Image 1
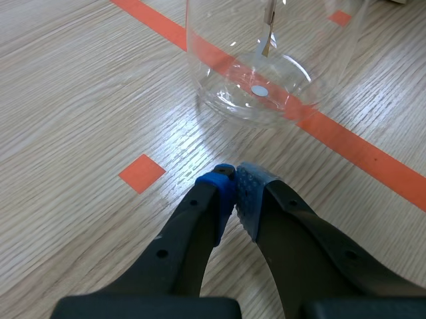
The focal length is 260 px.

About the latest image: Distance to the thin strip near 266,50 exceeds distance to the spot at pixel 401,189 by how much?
approximately 2.1 inches
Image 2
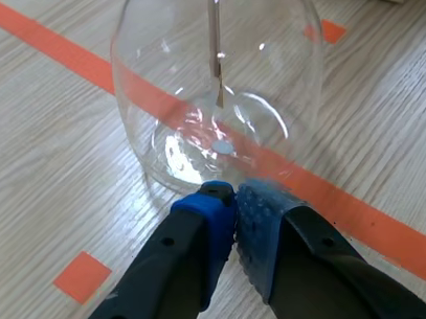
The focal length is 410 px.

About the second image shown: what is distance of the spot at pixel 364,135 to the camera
approximately 8.7 inches
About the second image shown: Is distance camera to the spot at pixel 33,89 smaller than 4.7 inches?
nope
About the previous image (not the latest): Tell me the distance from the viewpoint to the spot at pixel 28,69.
approximately 7.8 inches
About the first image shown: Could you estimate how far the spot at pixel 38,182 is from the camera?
approximately 5.9 inches
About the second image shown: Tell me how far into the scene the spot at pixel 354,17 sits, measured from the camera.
approximately 11.0 inches
